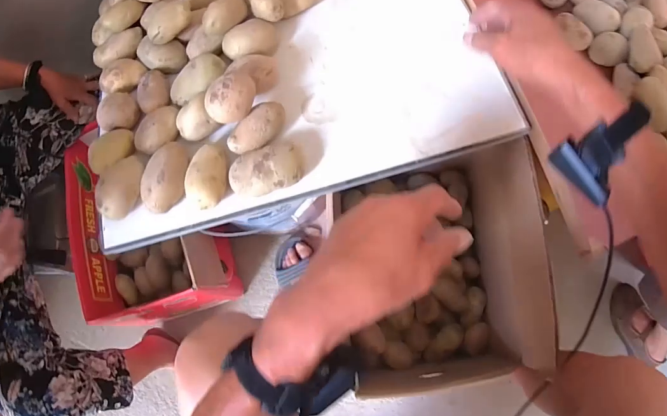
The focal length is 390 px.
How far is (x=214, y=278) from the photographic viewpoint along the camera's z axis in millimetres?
716

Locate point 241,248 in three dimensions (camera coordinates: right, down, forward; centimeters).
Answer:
(-20.0, 9.0, 83.3)

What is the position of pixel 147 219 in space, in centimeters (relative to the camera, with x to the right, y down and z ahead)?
(-23.5, 1.9, 45.4)

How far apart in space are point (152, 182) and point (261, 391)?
296 millimetres

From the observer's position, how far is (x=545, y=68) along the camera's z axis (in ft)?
0.884

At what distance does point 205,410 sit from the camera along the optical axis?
0.835 feet

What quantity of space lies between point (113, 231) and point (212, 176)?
0.178 metres

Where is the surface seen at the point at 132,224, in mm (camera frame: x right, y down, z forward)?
(-264, 28, 462)

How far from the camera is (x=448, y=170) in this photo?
75.3cm

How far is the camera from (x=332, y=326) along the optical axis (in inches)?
9.18

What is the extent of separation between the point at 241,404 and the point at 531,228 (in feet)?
1.359

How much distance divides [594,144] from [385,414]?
697 millimetres

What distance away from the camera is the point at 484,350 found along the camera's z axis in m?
0.679

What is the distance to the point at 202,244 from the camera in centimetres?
70.4

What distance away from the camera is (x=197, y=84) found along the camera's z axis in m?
0.464

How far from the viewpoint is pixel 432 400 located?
0.753 metres

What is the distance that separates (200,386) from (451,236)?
9.84 inches
